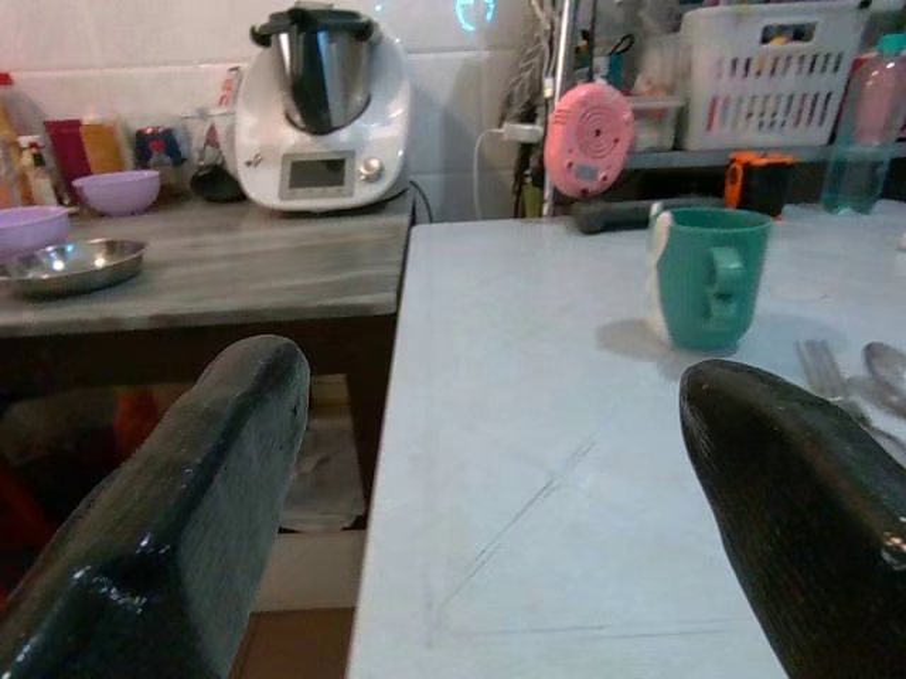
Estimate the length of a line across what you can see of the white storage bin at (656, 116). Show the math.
Physical size ~ 7.5 cm
Edge pixels: (656, 96), (656, 149)
Apparent size = 149 - 96 = 53 px
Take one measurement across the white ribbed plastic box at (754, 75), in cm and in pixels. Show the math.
Physical size ~ 22.7 cm
Edge pixels: (686, 78), (848, 72)
Apparent size = sqrt((848 - 686)**2 + (78 - 72)**2) = 162 px
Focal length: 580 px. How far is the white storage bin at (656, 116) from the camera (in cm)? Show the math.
Distance from the camera = focal length * physical size / apparent size = 580 * 7.5 / 53 = 82.1 cm
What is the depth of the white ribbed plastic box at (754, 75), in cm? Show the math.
Distance from the camera = focal length * physical size / apparent size = 580 * 22.7 / 162 = 81.3 cm
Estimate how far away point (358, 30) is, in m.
0.897
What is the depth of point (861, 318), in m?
0.469
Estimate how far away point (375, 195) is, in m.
0.905
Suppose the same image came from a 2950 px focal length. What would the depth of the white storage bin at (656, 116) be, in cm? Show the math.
Distance from the camera = focal length * physical size / apparent size = 2950 * 7.5 / 53 = 417.5 cm
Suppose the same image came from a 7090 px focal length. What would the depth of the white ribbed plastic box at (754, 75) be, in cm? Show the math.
Distance from the camera = focal length * physical size / apparent size = 7090 * 22.7 / 162 = 993.5 cm
